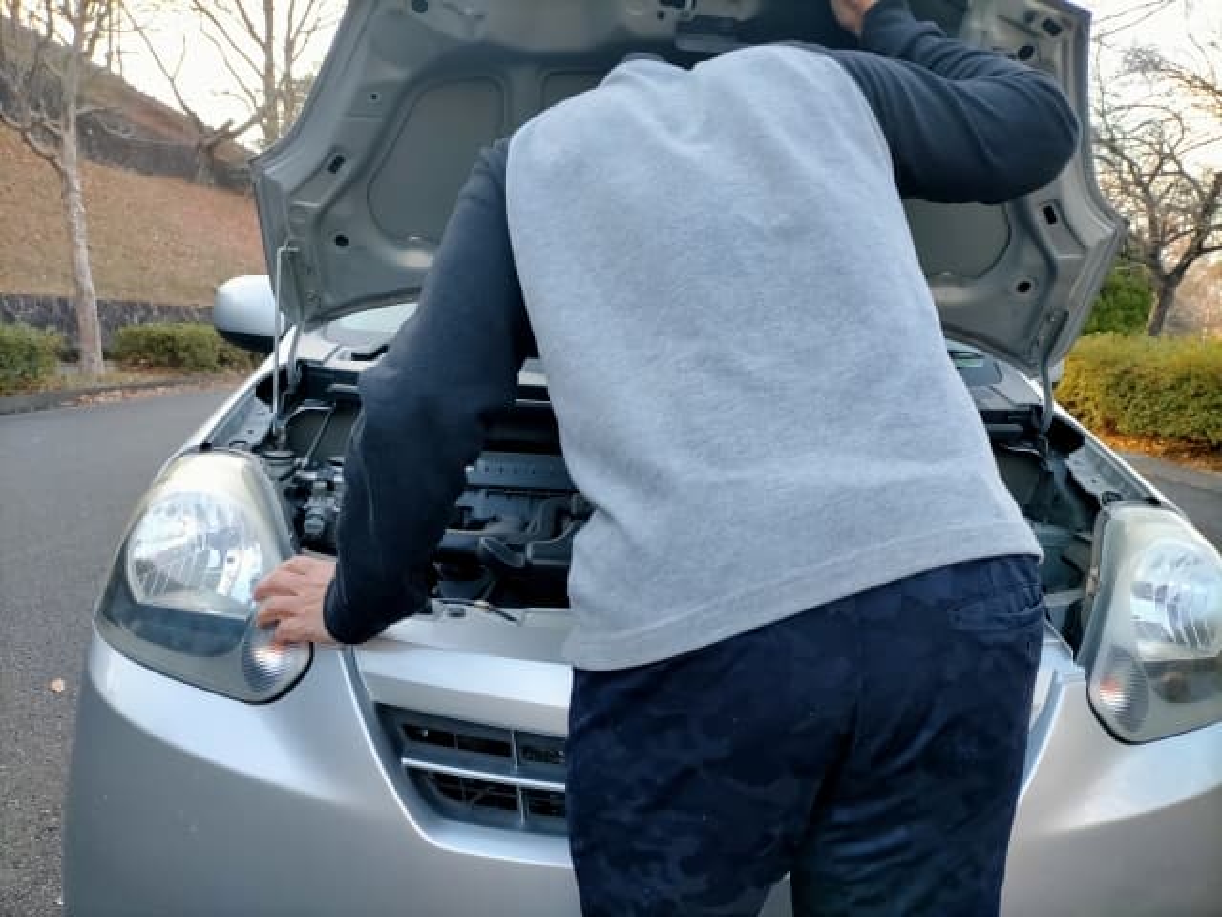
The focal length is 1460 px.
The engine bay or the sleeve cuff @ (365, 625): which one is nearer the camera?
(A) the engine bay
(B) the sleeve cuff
(B)
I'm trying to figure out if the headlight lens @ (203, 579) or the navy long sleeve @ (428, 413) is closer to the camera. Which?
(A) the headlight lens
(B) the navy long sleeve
(B)
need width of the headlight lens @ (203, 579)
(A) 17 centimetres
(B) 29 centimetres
(B)
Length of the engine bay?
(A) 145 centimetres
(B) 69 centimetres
(A)
